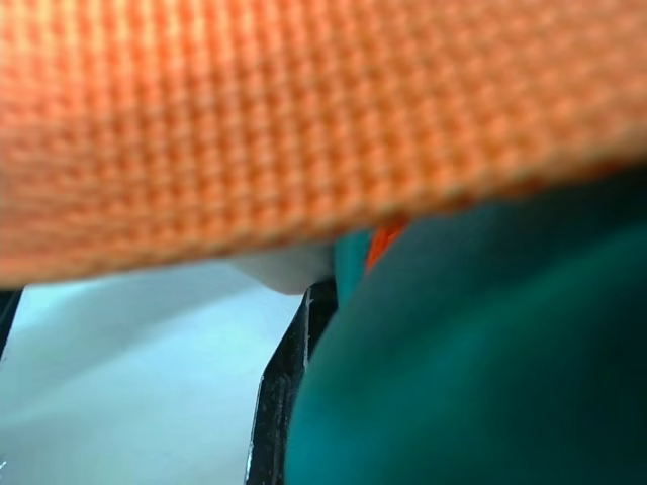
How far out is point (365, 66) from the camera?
6.4 centimetres

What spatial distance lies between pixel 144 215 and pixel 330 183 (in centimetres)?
3.1

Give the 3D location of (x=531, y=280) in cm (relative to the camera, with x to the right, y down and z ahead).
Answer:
(3.3, 0.6, 6.1)

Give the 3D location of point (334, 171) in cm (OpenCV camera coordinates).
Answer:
(0.3, -1.1, 6.5)

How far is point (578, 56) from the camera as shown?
6.3 cm

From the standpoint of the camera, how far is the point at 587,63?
6.2cm

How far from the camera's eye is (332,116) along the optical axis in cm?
6.5

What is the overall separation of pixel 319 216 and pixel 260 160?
1.3 cm

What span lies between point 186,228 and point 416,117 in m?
0.042

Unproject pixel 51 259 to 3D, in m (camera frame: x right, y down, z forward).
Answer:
(-0.042, 0.003, 0.062)

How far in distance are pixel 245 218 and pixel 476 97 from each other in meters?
0.042

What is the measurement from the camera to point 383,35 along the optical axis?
62 millimetres

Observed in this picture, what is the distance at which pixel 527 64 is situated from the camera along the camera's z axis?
62 millimetres

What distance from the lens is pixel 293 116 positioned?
0.064 metres

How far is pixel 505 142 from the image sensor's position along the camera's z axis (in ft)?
0.198

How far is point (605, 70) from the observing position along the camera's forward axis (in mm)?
61
